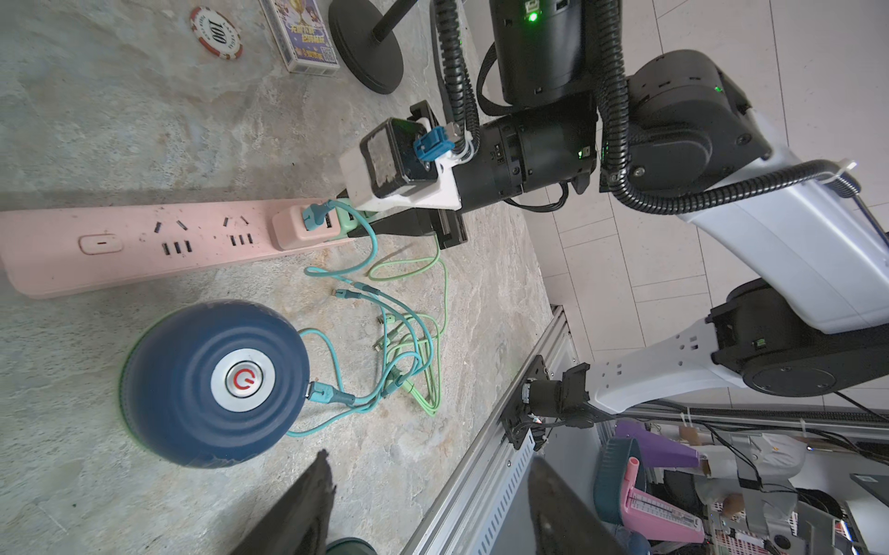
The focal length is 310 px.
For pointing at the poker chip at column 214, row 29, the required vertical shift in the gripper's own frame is up.
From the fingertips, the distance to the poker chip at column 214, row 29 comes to 379 millimetres.
